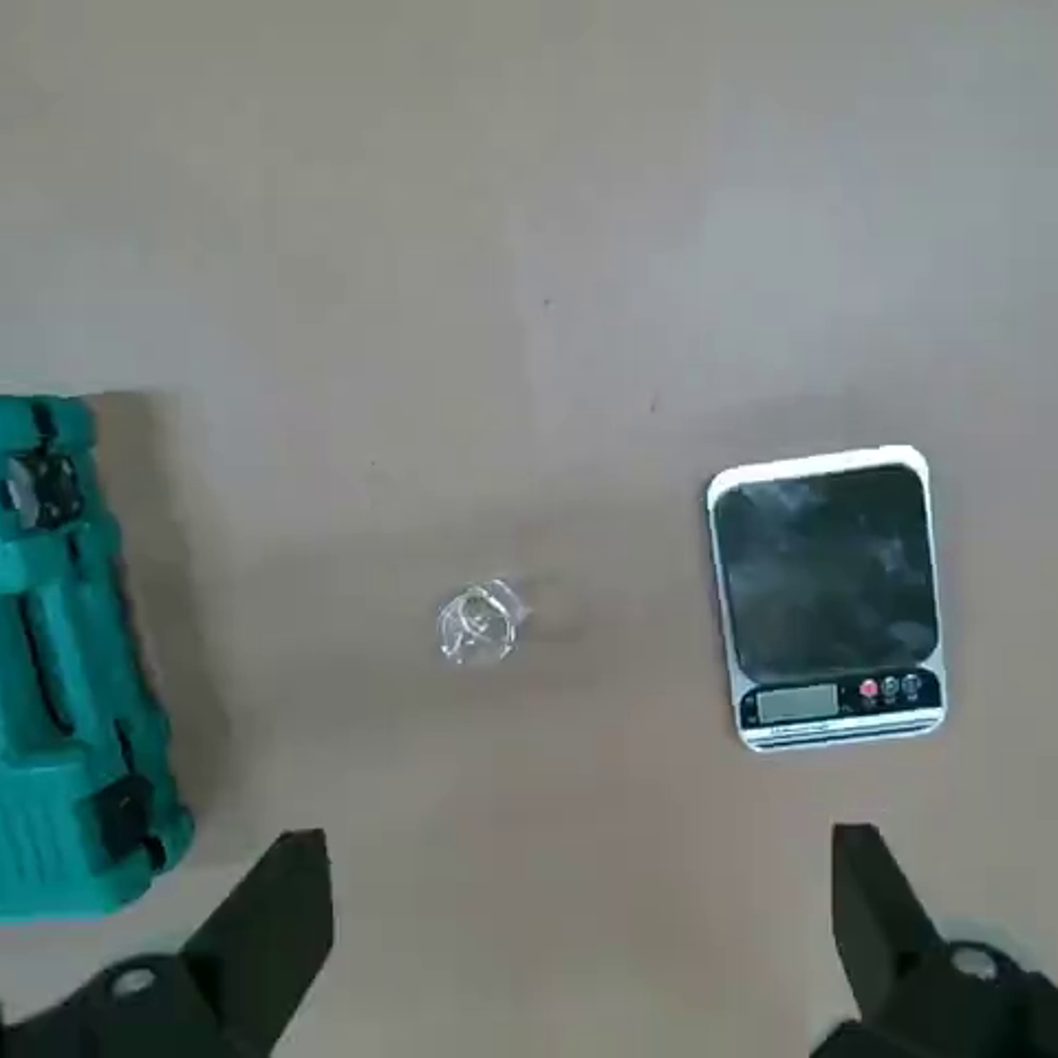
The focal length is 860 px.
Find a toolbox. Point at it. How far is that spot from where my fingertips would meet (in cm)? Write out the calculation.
Where the fingertips would meet: at (588, 831), depth ≈ 15.6 cm
Toolbox: at (56, 816), depth ≈ 54.8 cm
Forward = object depth - fingertip depth = 54.8 - 15.6 = 39.2 cm
Right of the fingertips ≈ -36.7 cm
Down from the fingertips ≈ 12.9 cm
Total distance = sqrt(forward^2 + right^2 + down^2) = sqrt(39.2^2 + (-36.7)^2 + 12.9^2) = 55.2 cm
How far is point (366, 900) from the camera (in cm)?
65.9
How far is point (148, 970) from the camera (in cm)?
10.4
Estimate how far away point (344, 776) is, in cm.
64.2
